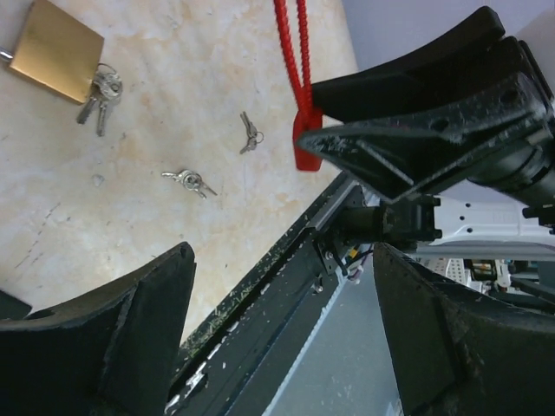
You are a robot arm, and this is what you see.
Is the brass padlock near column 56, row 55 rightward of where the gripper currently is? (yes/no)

no

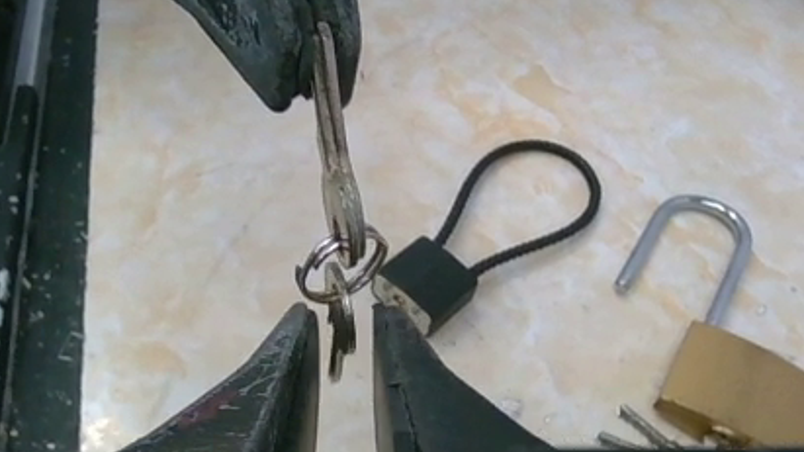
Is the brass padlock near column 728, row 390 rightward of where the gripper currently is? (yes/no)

yes

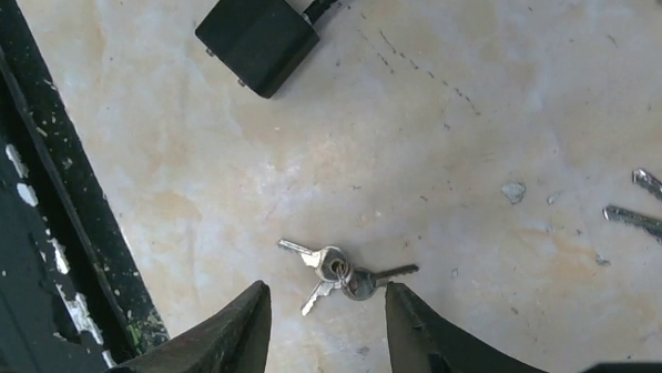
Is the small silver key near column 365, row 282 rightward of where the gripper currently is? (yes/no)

yes

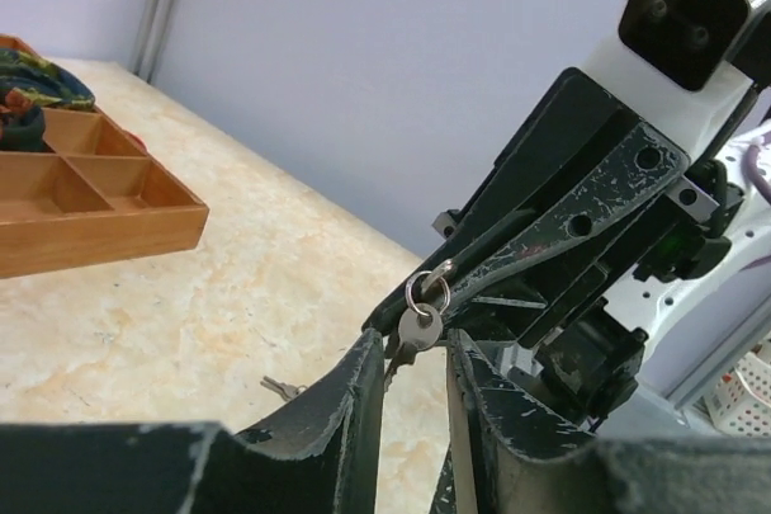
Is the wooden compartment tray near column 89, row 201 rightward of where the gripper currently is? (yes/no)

no

